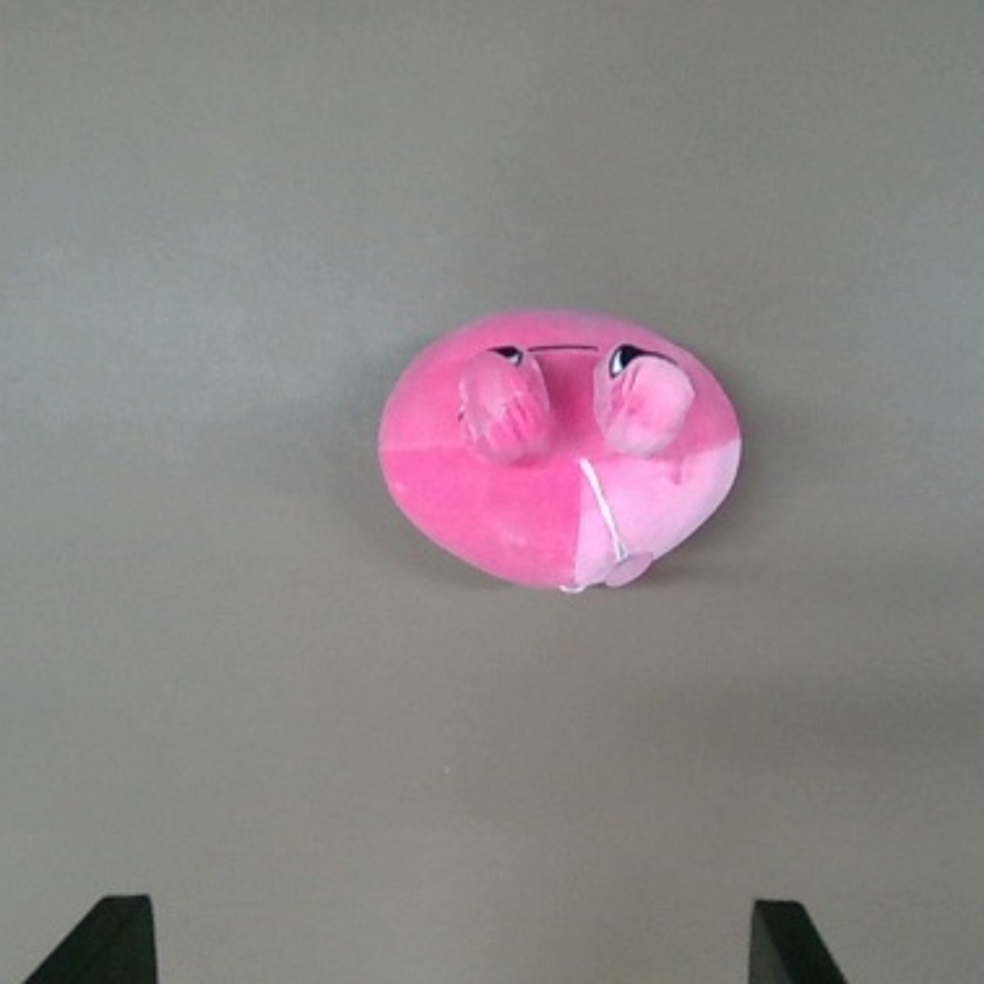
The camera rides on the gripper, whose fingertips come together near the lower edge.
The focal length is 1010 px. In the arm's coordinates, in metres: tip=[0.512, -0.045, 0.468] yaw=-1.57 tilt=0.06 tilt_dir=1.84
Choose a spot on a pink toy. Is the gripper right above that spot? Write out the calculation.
Pink toy: pixel (555, 443)
Where the gripper would land: (542, 600)
Offset right in the image: about 0.012 m
Offset up in the image: about 0.093 m
Image right, in the arm's axes = (cos(yaw), sin(yaw)) = (cos(-1.57), sin(-1.57)) = (0.001, -1.000)
Image up, in the arm's axes = (-sin(yaw), cos(yaw)) = (1.000, 0.001)
Move = offset right * image right + offset up * image up = 0.012 * (0.001, -1.000) + 0.093 * (1.000, 0.001) = (0.093, -0.012) m
New position = tip + move = (0.512, -0.045) + (0.093, -0.012) = (0.605, -0.057) m
Distance to move = sqrt(0.093^2 + (-0.012)^2) = 0.094 m
Lined up (within 0.02 m)? 0.094 >= 0.02, so no
